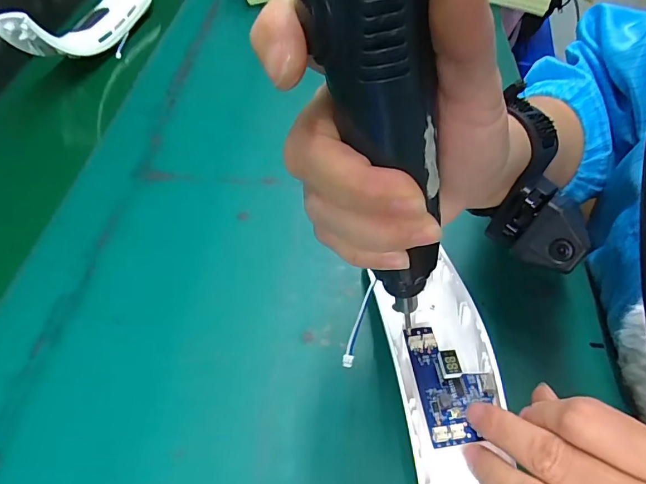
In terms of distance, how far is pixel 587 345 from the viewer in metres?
0.260

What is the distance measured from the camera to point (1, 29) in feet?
1.362

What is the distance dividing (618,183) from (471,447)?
18.6 cm

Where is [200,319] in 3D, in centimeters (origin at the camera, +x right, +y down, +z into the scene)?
(-7.9, 5.1, 29.4)

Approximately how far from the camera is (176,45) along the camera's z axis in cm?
47.5

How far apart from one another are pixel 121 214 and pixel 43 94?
0.225m

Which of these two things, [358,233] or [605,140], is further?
[605,140]

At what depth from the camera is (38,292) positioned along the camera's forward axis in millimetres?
305

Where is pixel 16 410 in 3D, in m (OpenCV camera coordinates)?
(-0.167, 0.093, 0.258)

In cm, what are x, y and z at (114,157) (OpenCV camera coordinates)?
(-17.2, -7.0, 38.3)

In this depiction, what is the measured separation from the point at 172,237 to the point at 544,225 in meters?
0.253

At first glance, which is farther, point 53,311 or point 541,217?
point 53,311

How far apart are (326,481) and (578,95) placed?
0.272m

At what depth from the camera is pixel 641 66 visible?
0.237 meters

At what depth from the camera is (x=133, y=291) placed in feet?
1.008

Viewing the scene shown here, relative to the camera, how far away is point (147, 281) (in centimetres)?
31.3

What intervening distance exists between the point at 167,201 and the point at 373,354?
0.203 metres

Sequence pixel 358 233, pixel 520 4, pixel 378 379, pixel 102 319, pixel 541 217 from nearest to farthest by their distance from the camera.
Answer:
pixel 358 233 → pixel 541 217 → pixel 378 379 → pixel 102 319 → pixel 520 4

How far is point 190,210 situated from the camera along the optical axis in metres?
0.347

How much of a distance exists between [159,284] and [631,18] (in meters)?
0.367

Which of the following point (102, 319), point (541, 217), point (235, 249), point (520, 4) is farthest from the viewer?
point (520, 4)

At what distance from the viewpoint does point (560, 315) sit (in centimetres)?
27.1

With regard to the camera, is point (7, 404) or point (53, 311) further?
point (53, 311)
